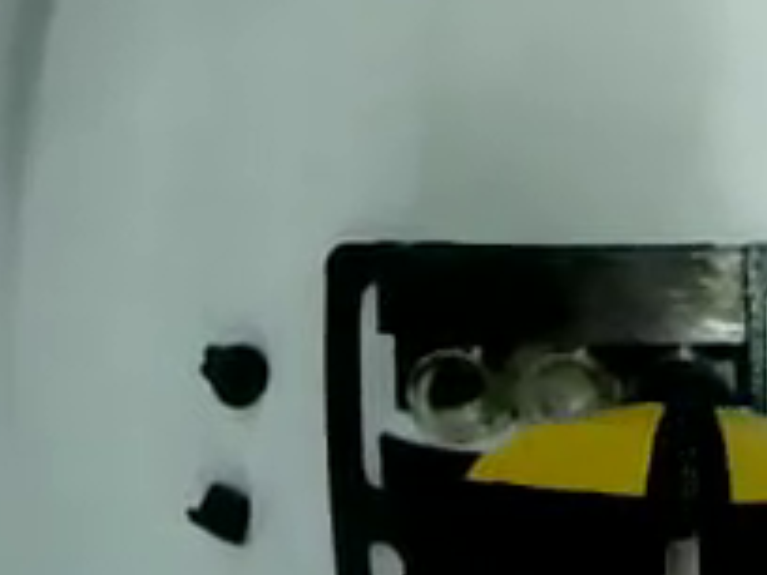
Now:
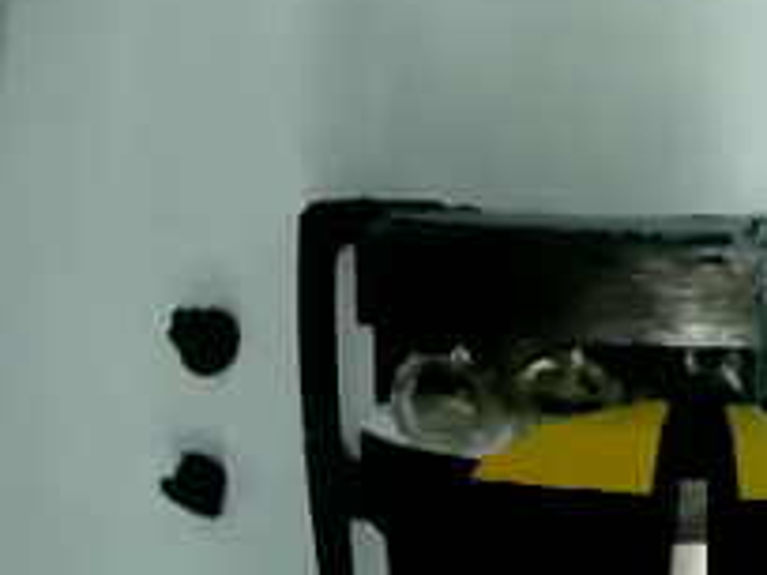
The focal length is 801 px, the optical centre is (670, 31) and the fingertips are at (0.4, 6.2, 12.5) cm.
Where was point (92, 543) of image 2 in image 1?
out of view
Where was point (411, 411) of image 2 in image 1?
[422, 407]
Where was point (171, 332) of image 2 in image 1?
[203, 368]
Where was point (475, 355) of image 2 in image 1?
[488, 356]
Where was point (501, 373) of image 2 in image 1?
[511, 380]
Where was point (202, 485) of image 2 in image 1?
[227, 514]
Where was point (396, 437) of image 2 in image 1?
[412, 436]
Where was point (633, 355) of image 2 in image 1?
[634, 352]
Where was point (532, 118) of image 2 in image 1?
[535, 160]
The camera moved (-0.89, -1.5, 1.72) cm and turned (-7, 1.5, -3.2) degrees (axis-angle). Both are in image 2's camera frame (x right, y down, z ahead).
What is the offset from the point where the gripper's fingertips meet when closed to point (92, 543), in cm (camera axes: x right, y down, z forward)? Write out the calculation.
Same point in image 1: out of view, so can't triangulate
Estimated depth: about 15.9 cm
Right of the camera: about -17.8 cm
Down from the camera: about 15.8 cm
Offset = (right, down, depth) - fingertips = (-17.8, 15.8, 15.9) - (0.4, 6.2, 12.5) = (-18.2, 9.6, 3.4) cm
If I closed now, would that point be between the fingertips? no
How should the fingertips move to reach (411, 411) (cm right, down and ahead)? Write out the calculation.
Same point in image 1: (422, 407)
Lens distortion: noticeable, but triangulation still works here
Without the rotation = (422, 407) rotated by (7, -1.5, 3.2) degrees = (394, 282)
Parallax in y = 282 - 411 = -129 px
Pixels from centre = 282 - 31 = 251 px
Depth = (focal length * move down - pixels from centre * move ahead) / parallax = (801 * (-1.5) - 251 * 1.72) / (-129) = (-1201.5 - 431.72) / (-129) = -1633.22 / (-129) = 12.7 cm
Right of the camera: about -4.6 cm
Down from the camera: about 6.9 cm
Offset = (right, down, depth) - fingertips = (-4.6, 6.9, 12.7) - (0.4, 6.2, 12.5) = (-5.0, 0.7, 0.2) cm
If I closed now, would that point be between the fingertips? no
